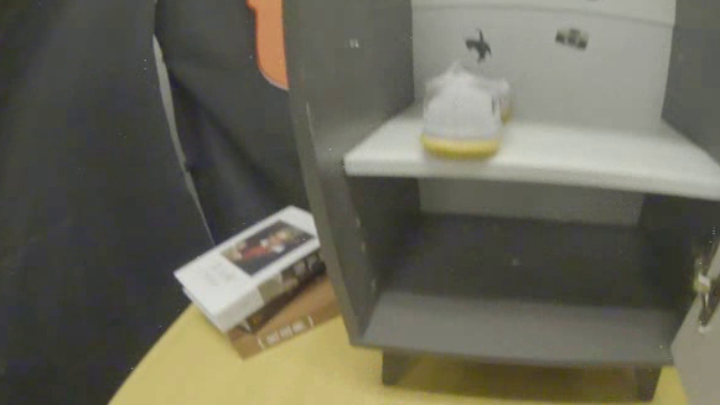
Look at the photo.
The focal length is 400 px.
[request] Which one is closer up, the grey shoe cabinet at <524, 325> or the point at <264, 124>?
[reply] the grey shoe cabinet at <524, 325>
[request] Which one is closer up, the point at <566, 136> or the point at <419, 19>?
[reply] the point at <566, 136>
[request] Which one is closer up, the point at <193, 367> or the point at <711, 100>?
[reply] the point at <711, 100>
